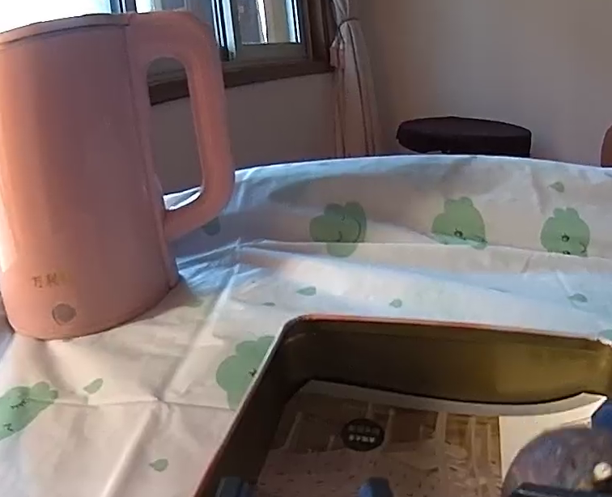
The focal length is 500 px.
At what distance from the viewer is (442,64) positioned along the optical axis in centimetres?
238.5

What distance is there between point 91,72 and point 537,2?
2.459m

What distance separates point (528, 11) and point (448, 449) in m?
2.524

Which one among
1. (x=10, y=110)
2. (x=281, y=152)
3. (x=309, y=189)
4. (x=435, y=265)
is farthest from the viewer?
(x=281, y=152)

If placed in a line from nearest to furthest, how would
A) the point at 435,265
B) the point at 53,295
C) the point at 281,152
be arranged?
1. the point at 53,295
2. the point at 435,265
3. the point at 281,152

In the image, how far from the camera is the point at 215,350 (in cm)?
27.7

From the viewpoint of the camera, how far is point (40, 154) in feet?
0.910

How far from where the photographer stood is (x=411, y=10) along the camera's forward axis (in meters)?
2.339

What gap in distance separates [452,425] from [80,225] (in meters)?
0.253

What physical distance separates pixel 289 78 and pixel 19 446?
1.970 metres

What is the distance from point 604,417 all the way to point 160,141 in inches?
55.08

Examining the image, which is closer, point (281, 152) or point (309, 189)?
point (309, 189)

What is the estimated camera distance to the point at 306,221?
0.397m

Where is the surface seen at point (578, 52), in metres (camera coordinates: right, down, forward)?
(1.303, -1.050, 2.052)

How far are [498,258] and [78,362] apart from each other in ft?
0.989

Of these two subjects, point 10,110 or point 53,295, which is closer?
point 10,110

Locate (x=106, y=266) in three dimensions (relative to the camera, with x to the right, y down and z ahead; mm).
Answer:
(-134, 8, 315)

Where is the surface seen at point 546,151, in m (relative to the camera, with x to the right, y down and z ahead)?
(1.212, -0.554, 2.308)

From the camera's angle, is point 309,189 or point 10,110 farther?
point 309,189

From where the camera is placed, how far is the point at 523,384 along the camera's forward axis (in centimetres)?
20.5

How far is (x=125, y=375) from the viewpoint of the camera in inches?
10.32

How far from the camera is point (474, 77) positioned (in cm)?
233.9

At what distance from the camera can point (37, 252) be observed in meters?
0.294
